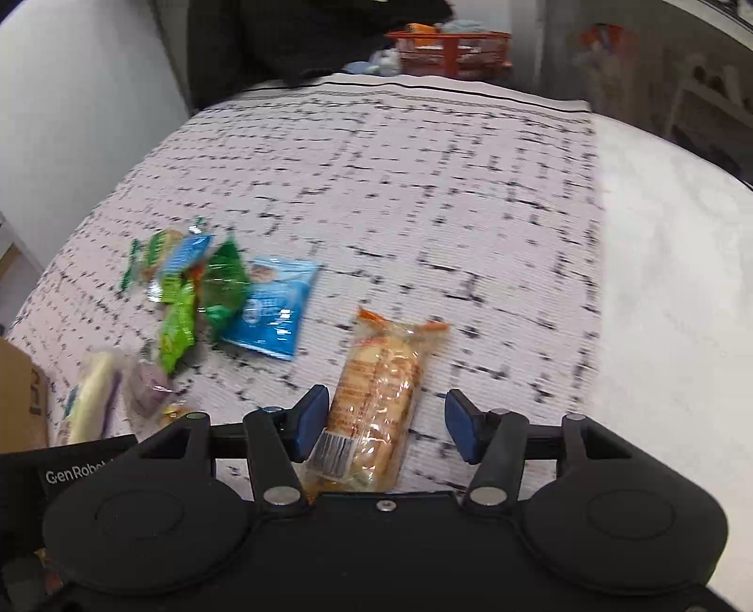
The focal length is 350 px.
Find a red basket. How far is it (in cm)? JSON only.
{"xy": [469, 56], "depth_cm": 39.2}
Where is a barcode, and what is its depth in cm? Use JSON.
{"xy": [330, 457], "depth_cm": 12.3}
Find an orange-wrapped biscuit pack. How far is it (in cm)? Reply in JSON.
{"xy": [359, 449], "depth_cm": 12.2}
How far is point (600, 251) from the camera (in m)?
0.203
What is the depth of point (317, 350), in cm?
18.9
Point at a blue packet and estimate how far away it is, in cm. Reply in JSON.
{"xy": [268, 324], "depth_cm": 19.0}
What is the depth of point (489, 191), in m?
0.248
